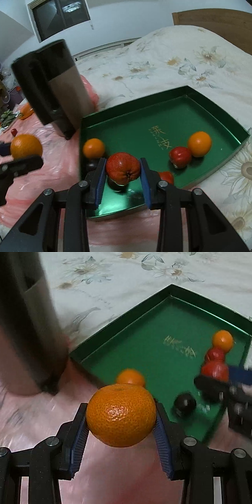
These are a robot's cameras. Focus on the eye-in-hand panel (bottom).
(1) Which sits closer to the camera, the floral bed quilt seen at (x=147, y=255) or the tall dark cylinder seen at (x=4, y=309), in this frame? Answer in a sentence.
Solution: The tall dark cylinder is in front.
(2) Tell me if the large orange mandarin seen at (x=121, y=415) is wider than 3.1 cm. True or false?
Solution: True
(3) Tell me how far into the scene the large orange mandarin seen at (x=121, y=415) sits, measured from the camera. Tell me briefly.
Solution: Maybe 9.4 cm.
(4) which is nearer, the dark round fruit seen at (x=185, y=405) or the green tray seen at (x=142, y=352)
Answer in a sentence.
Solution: The dark round fruit is closest.
